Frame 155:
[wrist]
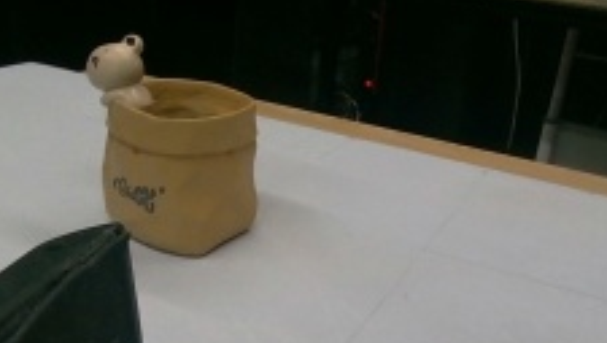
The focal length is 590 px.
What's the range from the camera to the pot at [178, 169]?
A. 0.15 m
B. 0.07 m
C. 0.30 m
C
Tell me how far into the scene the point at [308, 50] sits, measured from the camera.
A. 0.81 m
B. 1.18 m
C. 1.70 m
C
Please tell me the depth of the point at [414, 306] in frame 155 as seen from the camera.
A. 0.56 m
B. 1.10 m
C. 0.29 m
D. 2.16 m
C
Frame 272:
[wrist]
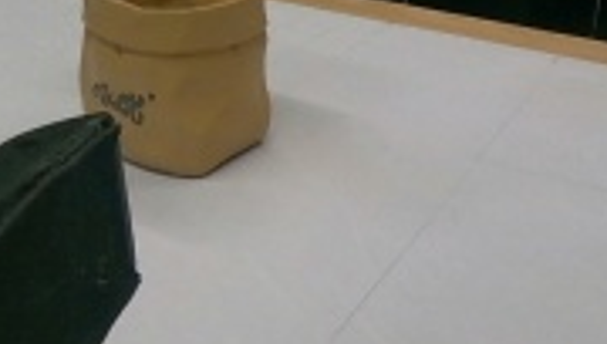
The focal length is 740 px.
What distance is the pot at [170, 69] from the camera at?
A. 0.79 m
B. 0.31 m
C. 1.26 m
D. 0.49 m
B
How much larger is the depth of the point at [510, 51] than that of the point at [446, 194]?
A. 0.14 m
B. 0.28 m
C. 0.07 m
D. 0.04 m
A
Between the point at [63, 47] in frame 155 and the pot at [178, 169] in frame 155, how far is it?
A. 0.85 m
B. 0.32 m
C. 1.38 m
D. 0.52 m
C
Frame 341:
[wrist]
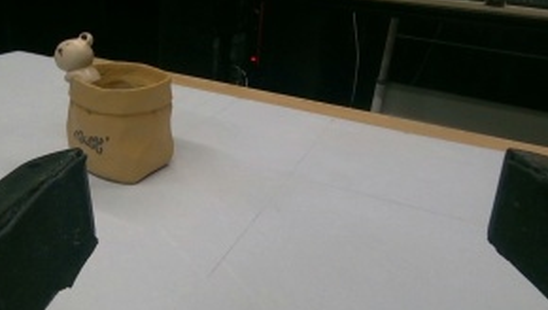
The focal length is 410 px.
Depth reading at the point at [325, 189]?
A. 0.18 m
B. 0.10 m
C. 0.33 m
C
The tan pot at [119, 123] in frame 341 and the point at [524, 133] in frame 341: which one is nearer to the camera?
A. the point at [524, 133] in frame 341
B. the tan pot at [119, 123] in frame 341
B
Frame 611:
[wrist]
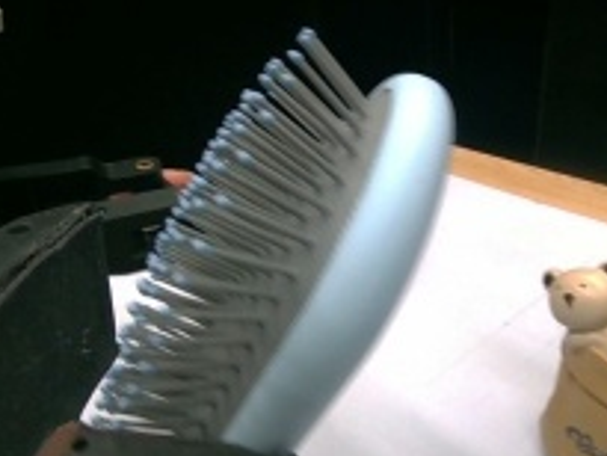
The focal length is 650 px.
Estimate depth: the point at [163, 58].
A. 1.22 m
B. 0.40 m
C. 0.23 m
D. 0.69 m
A
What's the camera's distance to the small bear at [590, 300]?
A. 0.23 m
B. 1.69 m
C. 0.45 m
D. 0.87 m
A
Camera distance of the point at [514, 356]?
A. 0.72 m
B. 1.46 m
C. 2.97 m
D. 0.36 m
D
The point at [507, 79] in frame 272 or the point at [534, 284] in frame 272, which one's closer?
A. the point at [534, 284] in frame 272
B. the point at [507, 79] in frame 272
A
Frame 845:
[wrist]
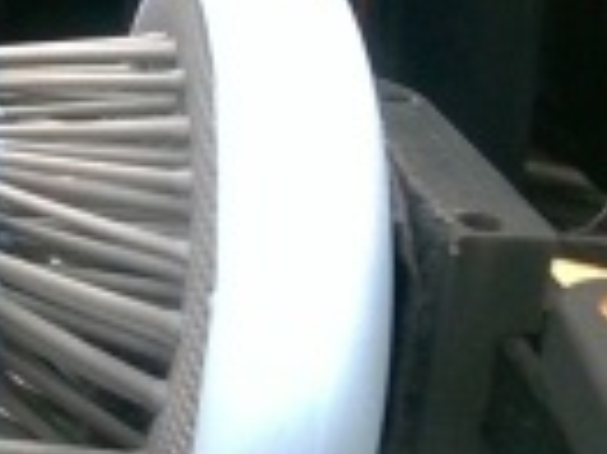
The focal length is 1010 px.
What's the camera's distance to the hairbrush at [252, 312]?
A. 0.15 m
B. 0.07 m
B
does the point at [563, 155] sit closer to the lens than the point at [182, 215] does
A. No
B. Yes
A
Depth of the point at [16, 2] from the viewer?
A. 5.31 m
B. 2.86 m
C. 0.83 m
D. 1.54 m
D
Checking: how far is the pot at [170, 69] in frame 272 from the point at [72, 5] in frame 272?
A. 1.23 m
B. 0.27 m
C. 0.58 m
B
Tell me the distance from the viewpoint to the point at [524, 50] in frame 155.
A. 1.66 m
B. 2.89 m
A
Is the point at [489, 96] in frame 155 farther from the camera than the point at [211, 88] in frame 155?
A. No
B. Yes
B
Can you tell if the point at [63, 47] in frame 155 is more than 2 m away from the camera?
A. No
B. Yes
A
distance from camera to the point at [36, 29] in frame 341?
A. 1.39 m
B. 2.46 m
A
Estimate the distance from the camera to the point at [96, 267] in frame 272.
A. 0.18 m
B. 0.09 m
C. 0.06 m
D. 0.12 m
B
